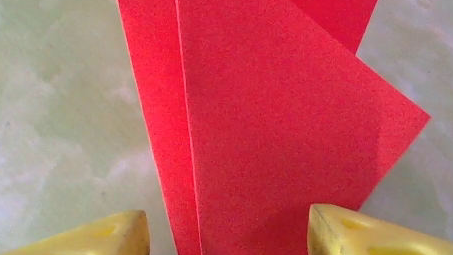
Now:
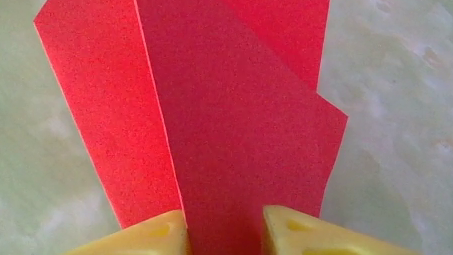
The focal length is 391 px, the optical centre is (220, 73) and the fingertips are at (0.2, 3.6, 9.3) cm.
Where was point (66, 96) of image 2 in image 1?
[133, 69]
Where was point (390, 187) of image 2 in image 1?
[419, 168]
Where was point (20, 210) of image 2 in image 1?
[95, 157]
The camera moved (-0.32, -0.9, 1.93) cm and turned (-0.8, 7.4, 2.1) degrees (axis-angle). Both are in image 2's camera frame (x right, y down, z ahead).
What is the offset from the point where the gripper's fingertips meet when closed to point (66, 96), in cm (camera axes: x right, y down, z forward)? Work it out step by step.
In image 1: (133, 69)
Lens distortion: small
Without the rotation = (133, 69) rotated by (0.8, -7.4, -2.1) degrees = (78, 68)
Disparity in y = 68 - 96 = -28 px
Pixels from centre = 68 - 73 = -5 px
Depth = (focal length × move down - pixels from centre × move ahead) / disparity = (391 × (-0.9) - (-5) × 1.93) / (-28) = (-351.9 - (-9.65)) / (-28) = -342.25 / (-28) = 12.2 cm
Right of the camera = (x - centre x) × depth / focal length = (66 - 220) × 12.2 / 391 = -4.8 cm
Down from the camera = (y - centre y) × depth / focal length = (96 - 73) × 12.2 / 391 = 0.7 cm
From the fingertips = (right, down, depth) - fingertips = (-4.8, 0.7, 12.2) - (0.2, 3.6, 9.3) = (-5.0, -2.9, 2.9) cm
Would closing now pinch that exact spot? no
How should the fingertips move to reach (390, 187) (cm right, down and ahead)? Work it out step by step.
In image 1: (419, 168)
Lens distortion: small
Without the rotation = (419, 168) rotated by (0.8, -7.4, -2.1) degrees = (362, 151)
Disparity in y = 151 - 187 = -36 px
Pixels from centre = 151 - 73 = 78 px
Depth = (focal length × move down - pixels from centre × move ahead) / disparity = (391 × (-0.9) - 78 × 1.93) / (-36) = (-351.9 - 150.54) / (-36) = -502.44 / (-36) = 14.0 cm
Right of the camera = (x - centre x) × depth / focal length = (390 - 220) × 14.0 / 391 = 6.1 cm
Down from the camera = (y - centre y) × depth / focal length = (187 - 73) × 14.0 / 391 = 4.1 cm
From the fingertips = (right, down, depth) - fingertips = (6.1, 4.1, 14.0) - (0.2, 3.6, 9.3) = (5.9, 0.5, 4.7) cm
Would closing now pinch that exact spot? no
